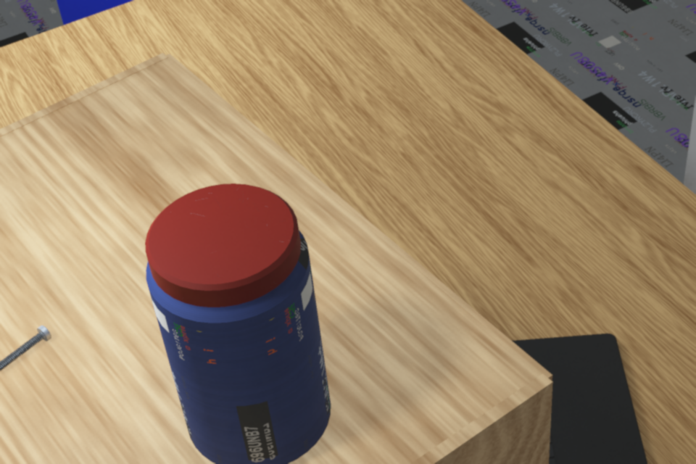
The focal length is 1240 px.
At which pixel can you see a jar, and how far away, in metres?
(240, 323), 0.563 metres

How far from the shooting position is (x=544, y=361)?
4.715 ft

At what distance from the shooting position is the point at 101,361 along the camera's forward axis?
0.712m

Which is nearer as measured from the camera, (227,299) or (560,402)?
(227,299)

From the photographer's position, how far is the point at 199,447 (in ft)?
2.127

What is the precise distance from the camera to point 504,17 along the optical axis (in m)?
3.519

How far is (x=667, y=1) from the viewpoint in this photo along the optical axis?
11.525ft

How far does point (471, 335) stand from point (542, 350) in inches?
30.18

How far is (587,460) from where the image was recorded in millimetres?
1333

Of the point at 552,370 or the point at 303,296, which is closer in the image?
the point at 303,296

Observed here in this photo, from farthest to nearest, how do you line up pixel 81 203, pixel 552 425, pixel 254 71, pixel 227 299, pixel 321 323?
pixel 254 71
pixel 552 425
pixel 81 203
pixel 321 323
pixel 227 299

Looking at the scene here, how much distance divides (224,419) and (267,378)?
0.122ft

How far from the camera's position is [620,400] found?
138.7 centimetres

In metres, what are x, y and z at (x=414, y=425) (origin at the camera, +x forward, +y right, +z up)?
(0.660, 0.035, -0.104)

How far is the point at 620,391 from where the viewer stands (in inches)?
54.98

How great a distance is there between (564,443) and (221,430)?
2.630 feet

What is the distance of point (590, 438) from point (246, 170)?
0.678 meters

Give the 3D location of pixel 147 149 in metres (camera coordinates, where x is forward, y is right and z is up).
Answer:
(0.850, -0.138, 0.057)
